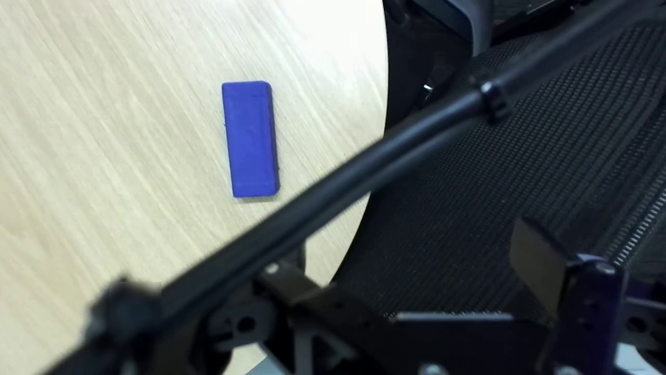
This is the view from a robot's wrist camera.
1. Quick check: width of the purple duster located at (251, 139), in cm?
5.3 cm
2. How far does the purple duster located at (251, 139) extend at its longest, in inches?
It's 4.9 in long.
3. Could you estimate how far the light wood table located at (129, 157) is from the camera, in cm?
Somewhere near 43.8 cm.
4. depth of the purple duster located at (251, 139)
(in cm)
It's 41.5 cm away.
